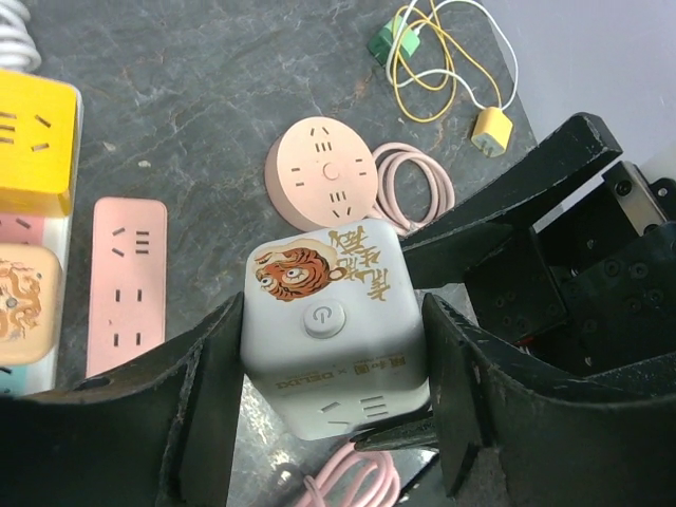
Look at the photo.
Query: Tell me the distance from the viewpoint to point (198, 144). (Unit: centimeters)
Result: I'd estimate 33.3 cm.
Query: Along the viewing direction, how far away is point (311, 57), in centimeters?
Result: About 40.3 cm from the camera.
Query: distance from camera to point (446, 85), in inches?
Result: Somewhere near 19.6 in.
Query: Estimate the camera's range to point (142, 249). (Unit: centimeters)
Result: Looks like 27.4 cm.
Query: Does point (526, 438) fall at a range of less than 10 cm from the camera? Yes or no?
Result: yes
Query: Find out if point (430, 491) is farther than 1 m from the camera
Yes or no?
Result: no
